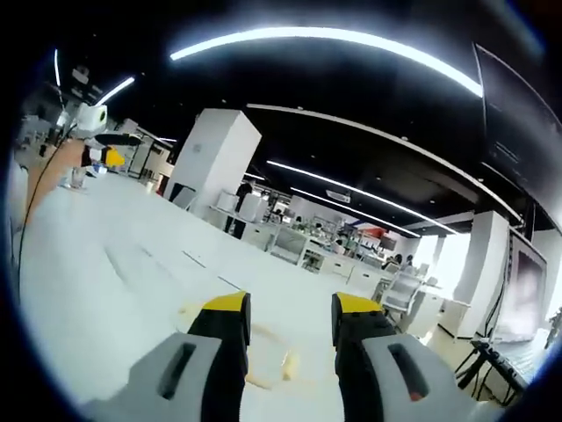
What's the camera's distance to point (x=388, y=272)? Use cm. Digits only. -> 279.9
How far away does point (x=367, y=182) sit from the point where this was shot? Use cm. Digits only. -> 429.6
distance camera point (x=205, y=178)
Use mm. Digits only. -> 2932
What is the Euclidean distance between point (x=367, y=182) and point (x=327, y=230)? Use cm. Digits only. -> 157.3
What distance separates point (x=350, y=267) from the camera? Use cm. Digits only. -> 221.1
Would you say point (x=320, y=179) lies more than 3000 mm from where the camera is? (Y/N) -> Y.
